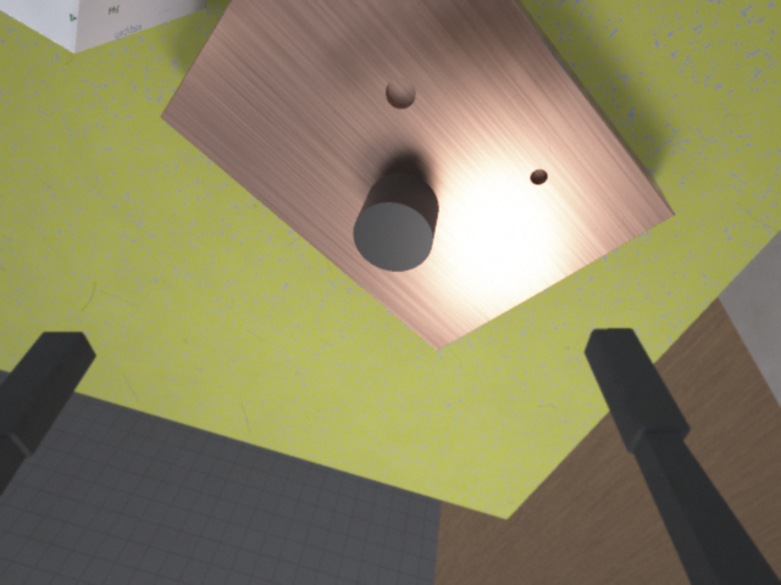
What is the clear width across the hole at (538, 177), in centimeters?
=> ~0.6 centimeters
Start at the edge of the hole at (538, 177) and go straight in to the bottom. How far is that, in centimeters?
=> ~0.5 centimeters
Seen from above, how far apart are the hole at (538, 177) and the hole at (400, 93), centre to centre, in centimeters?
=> ~5.6 centimeters
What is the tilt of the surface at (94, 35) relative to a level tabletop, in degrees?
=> ~90 deg
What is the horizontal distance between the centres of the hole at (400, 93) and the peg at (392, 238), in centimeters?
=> ~4.2 centimeters
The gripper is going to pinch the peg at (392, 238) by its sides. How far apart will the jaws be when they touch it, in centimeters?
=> ~2.8 centimeters
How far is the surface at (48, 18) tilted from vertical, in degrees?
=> ~90 deg
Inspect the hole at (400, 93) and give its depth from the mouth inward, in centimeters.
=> ~0.5 centimeters
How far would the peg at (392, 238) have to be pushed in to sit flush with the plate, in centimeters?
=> ~2.3 centimeters
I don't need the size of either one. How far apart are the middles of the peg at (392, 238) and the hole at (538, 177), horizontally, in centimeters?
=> ~5.1 centimeters
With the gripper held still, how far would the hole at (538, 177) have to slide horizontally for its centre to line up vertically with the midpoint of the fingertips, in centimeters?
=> ~4.7 centimeters
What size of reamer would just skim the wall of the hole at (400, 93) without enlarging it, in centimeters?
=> ~1.0 centimeters
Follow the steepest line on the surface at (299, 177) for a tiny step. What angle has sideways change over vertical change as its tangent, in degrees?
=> ~90 deg
